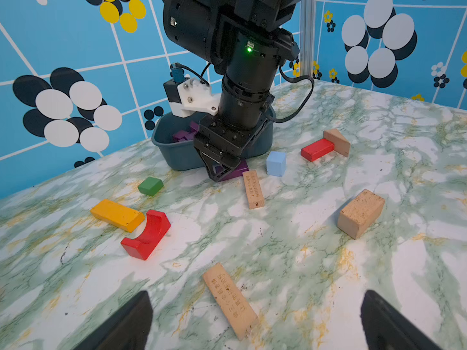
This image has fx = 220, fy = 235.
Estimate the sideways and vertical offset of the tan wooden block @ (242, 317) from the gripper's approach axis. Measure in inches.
left by 0.4 / down by 4.8
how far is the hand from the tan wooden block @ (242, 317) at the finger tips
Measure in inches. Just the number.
5.5
